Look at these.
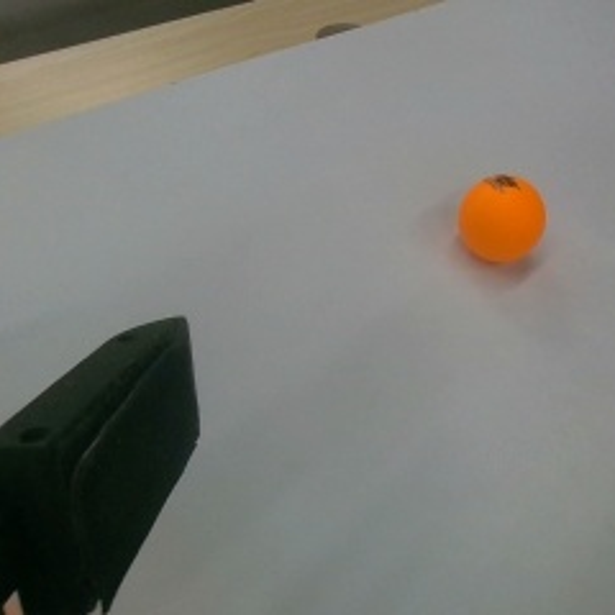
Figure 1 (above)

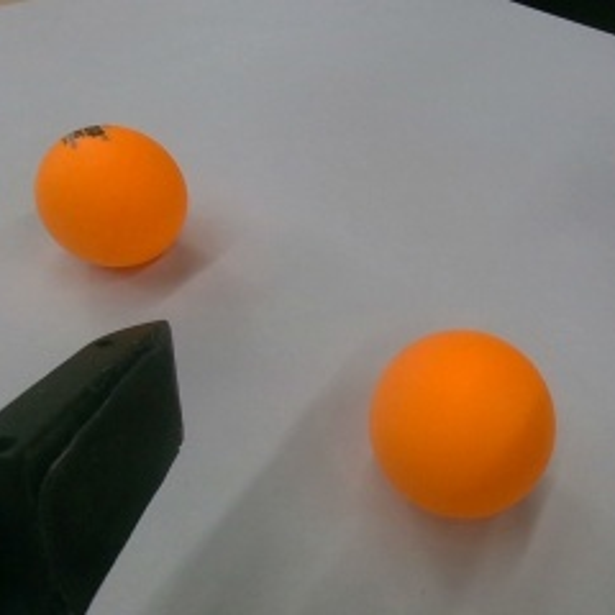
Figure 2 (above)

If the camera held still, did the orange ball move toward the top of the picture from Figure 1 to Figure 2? no
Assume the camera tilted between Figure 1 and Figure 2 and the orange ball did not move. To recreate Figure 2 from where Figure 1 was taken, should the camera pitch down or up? up
